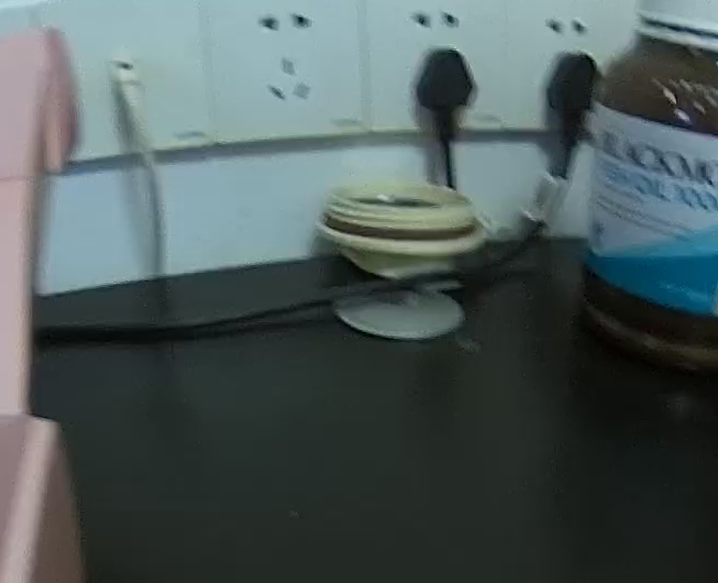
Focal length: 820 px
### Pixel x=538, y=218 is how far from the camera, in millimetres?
The depth is 468 millimetres.

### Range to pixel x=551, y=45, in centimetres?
46.4 centimetres from the camera.

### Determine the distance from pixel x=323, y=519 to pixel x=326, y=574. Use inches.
Around 1.0 inches.

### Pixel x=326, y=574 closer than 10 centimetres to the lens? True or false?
false

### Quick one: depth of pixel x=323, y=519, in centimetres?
24.5 centimetres from the camera.

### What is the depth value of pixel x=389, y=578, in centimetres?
22.2 centimetres from the camera.

